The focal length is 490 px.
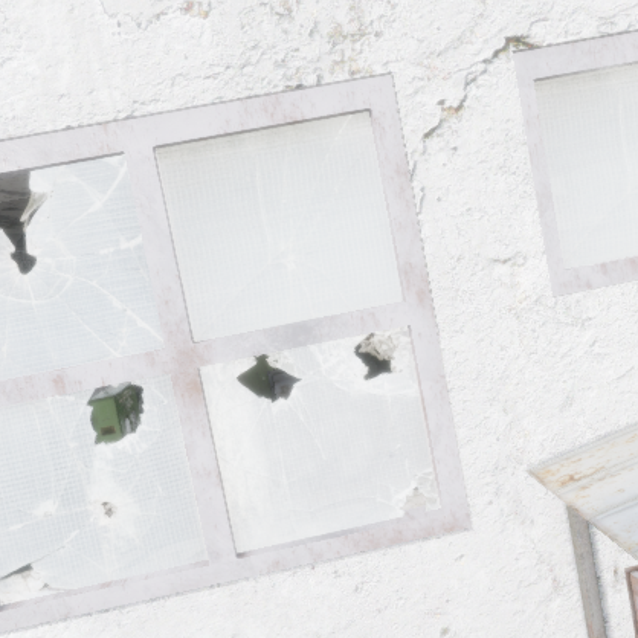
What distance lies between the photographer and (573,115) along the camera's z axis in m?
8.71

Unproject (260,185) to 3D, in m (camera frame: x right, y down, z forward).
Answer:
(-1.90, -4.30, 15.30)

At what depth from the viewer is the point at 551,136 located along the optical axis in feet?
30.9

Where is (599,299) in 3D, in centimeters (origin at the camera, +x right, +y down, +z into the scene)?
(152, -11, 273)

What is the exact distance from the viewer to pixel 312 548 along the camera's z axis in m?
2.75

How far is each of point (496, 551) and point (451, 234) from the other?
176cm

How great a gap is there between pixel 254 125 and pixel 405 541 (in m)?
2.39

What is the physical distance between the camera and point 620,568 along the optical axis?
290 cm

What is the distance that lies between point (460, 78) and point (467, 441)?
6.36 feet

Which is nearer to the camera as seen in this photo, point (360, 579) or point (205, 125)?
point (205, 125)

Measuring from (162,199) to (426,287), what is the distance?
1477mm

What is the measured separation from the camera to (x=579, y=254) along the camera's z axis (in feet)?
31.3

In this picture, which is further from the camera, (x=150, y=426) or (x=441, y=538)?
(x=150, y=426)

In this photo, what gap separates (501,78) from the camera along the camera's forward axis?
2.55 meters

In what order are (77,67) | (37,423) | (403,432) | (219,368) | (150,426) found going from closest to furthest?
(77,67) < (37,423) < (403,432) < (150,426) < (219,368)

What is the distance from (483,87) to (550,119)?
8134 mm

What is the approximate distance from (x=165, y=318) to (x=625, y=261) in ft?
8.29

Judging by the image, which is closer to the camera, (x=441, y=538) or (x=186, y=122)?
(x=186, y=122)

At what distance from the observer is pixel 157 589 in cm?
268

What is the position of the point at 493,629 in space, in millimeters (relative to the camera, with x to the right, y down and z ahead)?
(958, 1704, 2859)

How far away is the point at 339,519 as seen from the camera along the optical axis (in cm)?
821

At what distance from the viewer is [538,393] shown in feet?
9.01

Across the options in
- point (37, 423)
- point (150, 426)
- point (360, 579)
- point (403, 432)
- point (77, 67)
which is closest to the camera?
point (77, 67)
